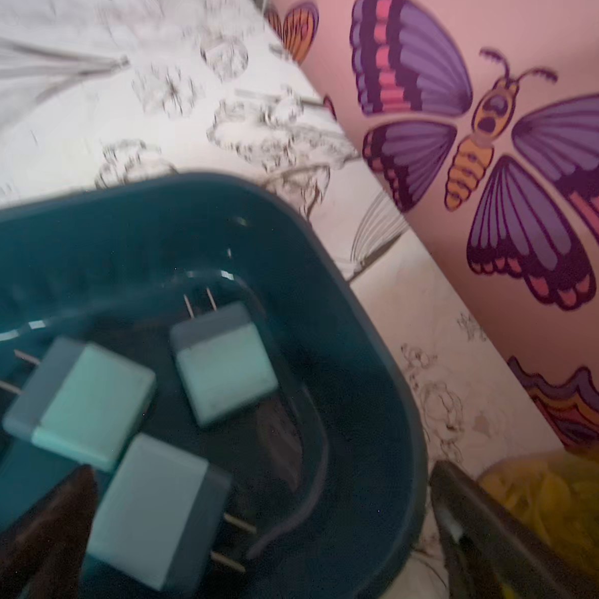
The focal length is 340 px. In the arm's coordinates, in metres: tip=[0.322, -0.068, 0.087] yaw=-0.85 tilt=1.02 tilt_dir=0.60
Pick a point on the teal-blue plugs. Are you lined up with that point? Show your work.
Teal-blue plugs: at (80, 398)
Spot straight below the gripper: (234, 495)
Error right in the image ≈ -0.070 m
Error up in the image ≈ 0.032 m
Image right, in the arm's axes = (cos(yaw), sin(yaw)) = (cos(-0.85), sin(-0.85)) = (0.660, -0.751)
Image up, in the arm's axes = (-sin(yaw), cos(yaw)) = (0.751, 0.660)
Move = error right × image right + error up × image up = -0.070 × (0.660, -0.751) + 0.032 × (0.751, 0.660) = (-0.022, 0.074) m
Target = tip + move = (0.322, -0.068) + (-0.022, 0.074) = (0.300, 0.006) m
Length of the move = √((-0.022)² + 0.074²) = 0.077 m
Lined up (within 0.02 m)? 0.077 ≥ 0.02, so no
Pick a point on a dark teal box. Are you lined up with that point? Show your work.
Dark teal box: at (365, 360)
Spot straight below the gripper: (234, 495)
Error right in the image ≈ 0.048 m
Error up in the image ≈ 0.047 m
Image right, in the arm's axes = (cos(yaw), sin(yaw)) = (cos(-0.85), sin(-0.85)) = (0.660, -0.751)
Image up, in the arm's axes = (-sin(yaw), cos(yaw)) = (0.751, 0.660)
Move = error right × image right + error up × image up = 0.048 × (0.660, -0.751) + 0.047 × (0.751, 0.660) = (0.067, -0.005) m
Target = tip + move = (0.322, -0.068) + (0.067, -0.005) = (0.389, -0.073) m
Length of the move = √(0.067² + (-0.005)²) = 0.067 m
Lined up (within 0.02 m)? 0.067 ≥ 0.02, so no
